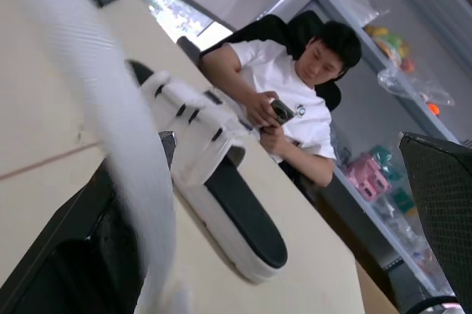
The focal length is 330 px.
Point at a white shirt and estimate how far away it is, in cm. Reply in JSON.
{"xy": [268, 68], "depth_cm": 117.0}
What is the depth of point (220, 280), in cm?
27.9
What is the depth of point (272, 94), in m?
1.031
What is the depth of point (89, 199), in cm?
6.5
